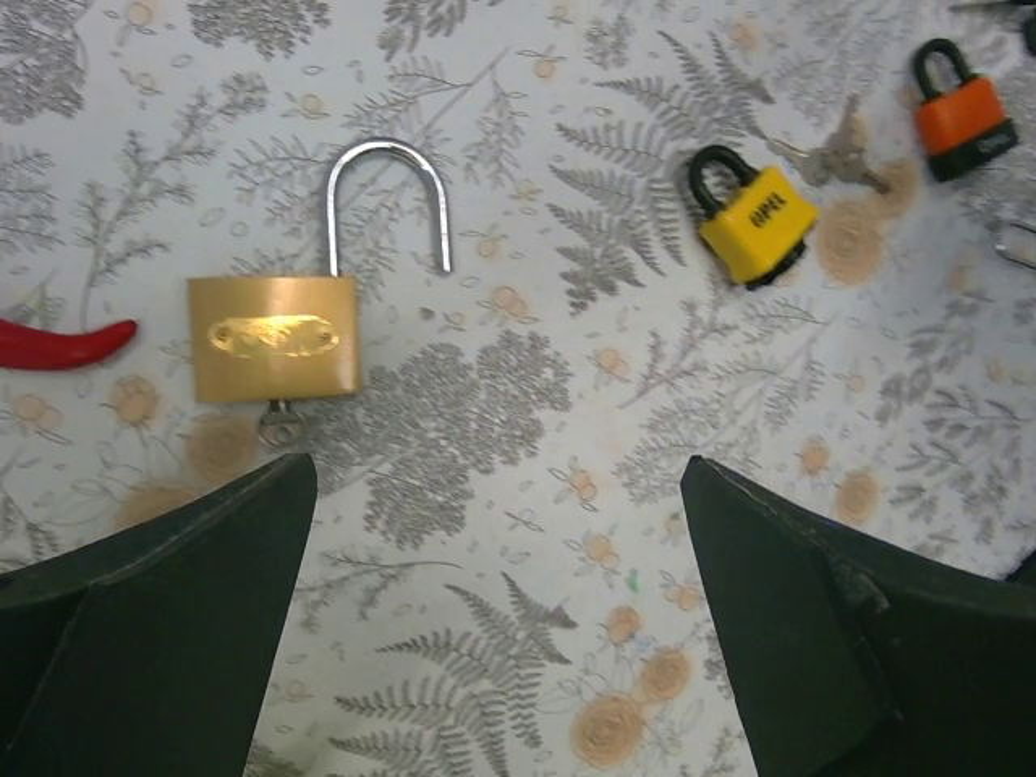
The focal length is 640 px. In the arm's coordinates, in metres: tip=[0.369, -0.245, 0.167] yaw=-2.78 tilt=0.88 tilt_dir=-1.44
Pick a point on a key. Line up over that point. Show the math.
Key: pixel (811, 162)
Going straight down, the gripper lands at: (417, 423)
Offset right in the image ≈ 0.206 m
Offset up in the image ≈ 0.134 m
Image right, in the arm's axes = (cos(yaw), sin(yaw)) = (cos(-2.78), sin(-2.78)) = (-0.935, -0.354)
Image up, in the arm's axes = (-sin(yaw), cos(yaw)) = (0.354, -0.935)
Move = offset right × image right + offset up × image up = 0.206 × (-0.935, -0.354) + 0.134 × (0.354, -0.935) = (-0.145, -0.198) m
Goal = tip + move = (0.369, -0.245) + (-0.145, -0.198) = (0.224, -0.443) m
Length of the move = √((-0.145)² + (-0.198)²) = 0.245 m
Lined up before the move (within 0.02 m)? 0.245 ≥ 0.02, so no
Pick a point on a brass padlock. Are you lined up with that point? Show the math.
Brass padlock: pixel (275, 340)
Going straight down, the gripper lands at: (417, 423)
Offset right in the image ≈ -0.059 m
Offset up in the image ≈ 0.035 m
Image right, in the arm's axes = (cos(yaw), sin(yaw)) = (cos(-2.78), sin(-2.78)) = (-0.935, -0.354)
Image up, in the arm's axes = (-sin(yaw), cos(yaw)) = (0.354, -0.935)
Move = offset right × image right + offset up × image up = -0.059 × (-0.935, -0.354) + 0.035 × (0.354, -0.935) = (0.068, -0.012) m
Goal = tip + move = (0.369, -0.245) + (0.068, -0.012) = (0.437, -0.257) m
Length of the move = √(0.068² + (-0.012)²) = 0.069 m
Lined up (within 0.02 m)? 0.069 ≥ 0.02, so no
